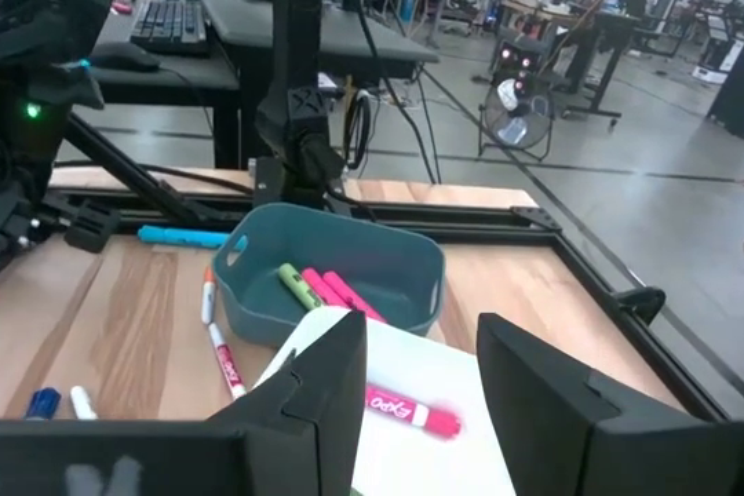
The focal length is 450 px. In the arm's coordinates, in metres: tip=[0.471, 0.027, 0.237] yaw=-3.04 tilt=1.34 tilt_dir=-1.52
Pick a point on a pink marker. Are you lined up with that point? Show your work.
Pink marker: pixel (407, 411)
Where the gripper would land if it went straight down: below the image
Offset right in the image ≈ 0.058 m
Offset up in the image ≈ 0.152 m
Image right, in the arm's axes = (cos(yaw), sin(yaw)) = (cos(-3.04), sin(-3.04)) = (-0.995, -0.101)
Image up, in the arm's axes = (-sin(yaw), cos(yaw)) = (0.101, -0.995)
Move = offset right × image right + offset up × image up = 0.058 × (-0.995, -0.101) + 0.152 × (0.101, -0.995) = (-0.042, -0.157) m
Target = tip + move = (0.471, 0.027) + (-0.042, -0.157) = (0.429, -0.130) m
Distance to move = √((-0.042)² + (-0.157)²) = 0.163 m
Lined up (within 0.02 m)? 0.163 ≥ 0.02, so no
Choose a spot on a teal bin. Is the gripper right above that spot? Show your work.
Teal bin: pixel (331, 262)
Where the gripper would land if it went straight down: below the image
Offset right in the image ≈ -0.023 m
Offset up in the image ≈ 0.326 m
Image right, in the arm's axes = (cos(yaw), sin(yaw)) = (cos(-3.04), sin(-3.04)) = (-0.995, -0.101)
Image up, in the arm's axes = (-sin(yaw), cos(yaw)) = (0.101, -0.995)
Move = offset right × image right + offset up × image up = -0.023 × (-0.995, -0.101) + 0.326 × (0.101, -0.995) = (0.056, -0.322) m
Target = tip + move = (0.471, 0.027) + (0.056, -0.322) = (0.527, -0.295) m
Distance to move = √(0.056² + (-0.322)²) = 0.327 m
Lined up (within 0.02 m)? 0.327 ≥ 0.02, so no
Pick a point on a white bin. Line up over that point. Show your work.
White bin: pixel (469, 441)
Where the gripper would land if it went straight down: below the image
Offset right in the image ≈ 0.111 m
Offset up in the image ≈ 0.136 m
Image right, in the arm's axes = (cos(yaw), sin(yaw)) = (cos(-3.04), sin(-3.04)) = (-0.995, -0.101)
Image up, in the arm's axes = (-sin(yaw), cos(yaw)) = (0.101, -0.995)
Move = offset right × image right + offset up × image up = 0.111 × (-0.995, -0.101) + 0.136 × (0.101, -0.995) = (-0.097, -0.147) m
Target = tip + move = (0.471, 0.027) + (-0.097, -0.147) = (0.374, -0.120) m
Distance to move = √((-0.097)² + (-0.147)²) = 0.176 m
Lined up before moving (within 0.02 m)? 0.176 ≥ 0.02, so no
